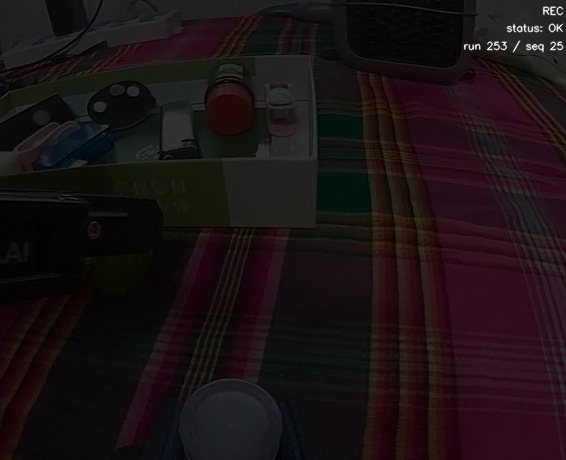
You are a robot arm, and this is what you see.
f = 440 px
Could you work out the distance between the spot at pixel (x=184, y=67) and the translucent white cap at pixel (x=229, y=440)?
25.2 cm
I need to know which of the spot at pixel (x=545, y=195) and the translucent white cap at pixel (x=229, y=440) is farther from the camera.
the spot at pixel (x=545, y=195)
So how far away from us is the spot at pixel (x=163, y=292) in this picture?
16.6 cm
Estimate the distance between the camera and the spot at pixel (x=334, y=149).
24.7 cm
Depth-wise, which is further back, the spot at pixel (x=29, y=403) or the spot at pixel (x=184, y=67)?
the spot at pixel (x=184, y=67)
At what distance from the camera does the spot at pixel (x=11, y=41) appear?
63.0 cm
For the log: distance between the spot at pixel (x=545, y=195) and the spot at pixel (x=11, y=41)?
81.4 cm
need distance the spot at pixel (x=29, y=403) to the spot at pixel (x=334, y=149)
19.8 cm
